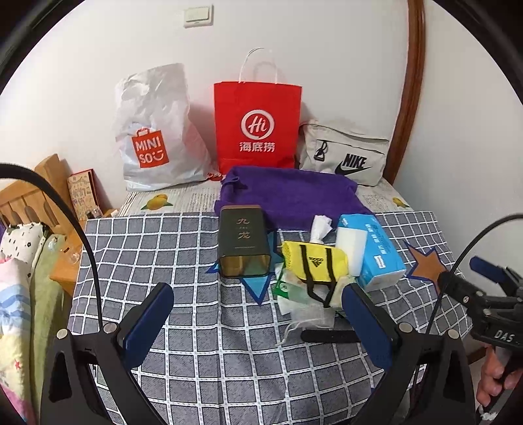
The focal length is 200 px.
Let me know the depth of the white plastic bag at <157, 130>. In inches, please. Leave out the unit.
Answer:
14.8
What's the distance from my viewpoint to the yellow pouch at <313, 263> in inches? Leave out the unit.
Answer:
11.8
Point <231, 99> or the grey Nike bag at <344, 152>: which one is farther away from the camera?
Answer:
grey Nike bag at <344, 152>
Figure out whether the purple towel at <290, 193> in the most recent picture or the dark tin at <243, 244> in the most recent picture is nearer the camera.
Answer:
dark tin
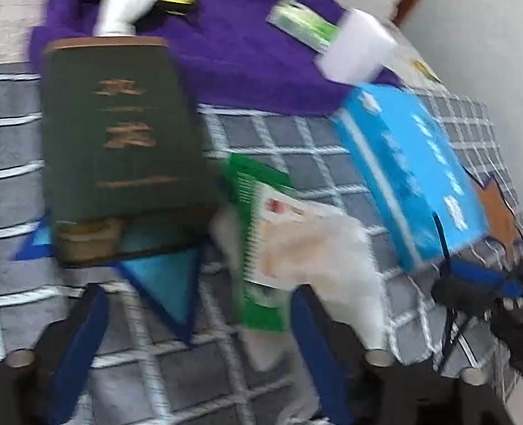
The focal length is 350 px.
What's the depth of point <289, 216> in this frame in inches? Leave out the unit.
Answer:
7.8
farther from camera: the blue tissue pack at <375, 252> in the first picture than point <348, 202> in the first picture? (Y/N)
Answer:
N.
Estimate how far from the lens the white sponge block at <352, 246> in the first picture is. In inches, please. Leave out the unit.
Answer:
12.3
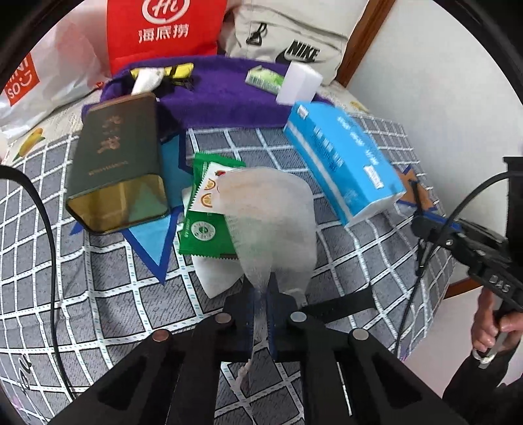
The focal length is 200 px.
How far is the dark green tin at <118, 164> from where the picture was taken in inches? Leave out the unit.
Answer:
4.2
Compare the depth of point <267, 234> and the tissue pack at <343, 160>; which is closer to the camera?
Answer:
point <267, 234>
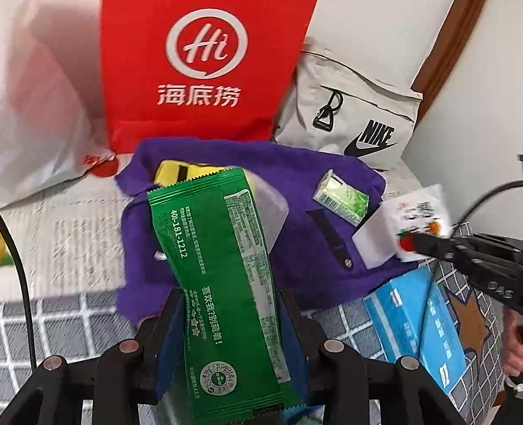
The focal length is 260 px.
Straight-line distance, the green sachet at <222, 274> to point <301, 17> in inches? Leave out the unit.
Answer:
11.2
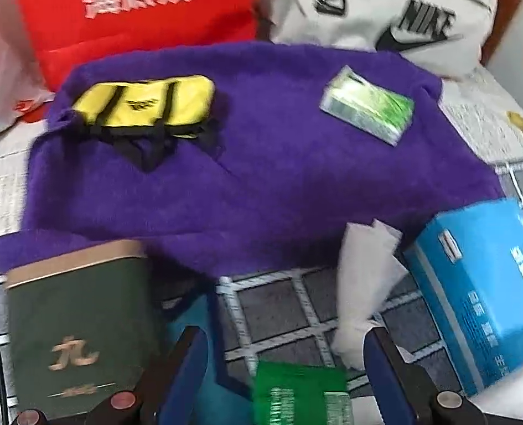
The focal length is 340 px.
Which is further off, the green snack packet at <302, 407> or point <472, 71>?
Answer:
point <472, 71>
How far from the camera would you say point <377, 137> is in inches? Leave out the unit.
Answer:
11.3
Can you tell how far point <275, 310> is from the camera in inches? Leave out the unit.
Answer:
7.7
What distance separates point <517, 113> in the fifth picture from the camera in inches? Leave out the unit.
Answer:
15.3
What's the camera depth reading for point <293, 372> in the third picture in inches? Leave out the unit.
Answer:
5.2
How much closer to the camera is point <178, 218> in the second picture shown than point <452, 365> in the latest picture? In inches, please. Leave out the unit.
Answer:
1.3
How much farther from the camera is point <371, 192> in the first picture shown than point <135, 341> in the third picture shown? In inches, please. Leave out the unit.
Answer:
18.3
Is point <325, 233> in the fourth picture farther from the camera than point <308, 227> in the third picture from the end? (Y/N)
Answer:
Y.
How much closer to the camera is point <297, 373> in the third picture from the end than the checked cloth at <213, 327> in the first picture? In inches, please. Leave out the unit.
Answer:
4.9
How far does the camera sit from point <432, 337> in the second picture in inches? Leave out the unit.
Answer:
10.1
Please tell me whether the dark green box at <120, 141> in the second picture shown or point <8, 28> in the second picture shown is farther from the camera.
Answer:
point <8, 28> in the second picture shown
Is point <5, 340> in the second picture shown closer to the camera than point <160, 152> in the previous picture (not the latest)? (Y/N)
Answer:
Y.
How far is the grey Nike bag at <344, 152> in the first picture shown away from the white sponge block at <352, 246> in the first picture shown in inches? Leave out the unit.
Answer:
14.0
